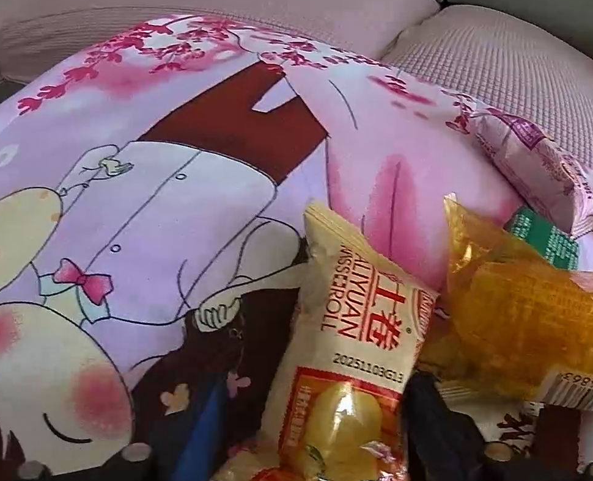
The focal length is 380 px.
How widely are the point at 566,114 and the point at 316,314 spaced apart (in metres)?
0.367

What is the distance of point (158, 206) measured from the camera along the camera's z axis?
0.150 m

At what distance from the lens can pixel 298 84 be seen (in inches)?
8.99

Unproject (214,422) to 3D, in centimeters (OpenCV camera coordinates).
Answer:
(-2.3, 5.0, 9.4)

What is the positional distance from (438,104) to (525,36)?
0.430 metres

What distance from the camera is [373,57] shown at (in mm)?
371

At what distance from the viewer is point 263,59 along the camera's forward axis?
0.814 feet

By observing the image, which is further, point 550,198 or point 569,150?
point 569,150

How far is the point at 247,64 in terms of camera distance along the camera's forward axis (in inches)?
9.43

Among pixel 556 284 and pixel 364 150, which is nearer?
pixel 556 284

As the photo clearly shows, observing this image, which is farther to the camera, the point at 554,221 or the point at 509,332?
the point at 554,221

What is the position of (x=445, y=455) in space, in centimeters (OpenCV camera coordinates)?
(3.5, 4.9, 7.2)

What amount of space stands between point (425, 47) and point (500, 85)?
3.90 inches

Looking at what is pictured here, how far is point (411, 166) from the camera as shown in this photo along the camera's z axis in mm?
194

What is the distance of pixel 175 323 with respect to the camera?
0.128 meters

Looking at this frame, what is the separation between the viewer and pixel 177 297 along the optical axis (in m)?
0.132

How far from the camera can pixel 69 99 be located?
198 millimetres

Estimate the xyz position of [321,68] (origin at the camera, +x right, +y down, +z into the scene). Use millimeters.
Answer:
(17, -126, 252)

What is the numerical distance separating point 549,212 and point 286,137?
0.498 ft

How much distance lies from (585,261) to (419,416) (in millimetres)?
174

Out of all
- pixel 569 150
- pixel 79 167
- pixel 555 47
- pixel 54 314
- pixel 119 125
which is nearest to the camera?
pixel 54 314

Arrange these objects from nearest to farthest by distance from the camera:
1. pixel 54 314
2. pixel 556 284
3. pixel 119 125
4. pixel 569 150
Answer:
pixel 556 284 < pixel 54 314 < pixel 119 125 < pixel 569 150
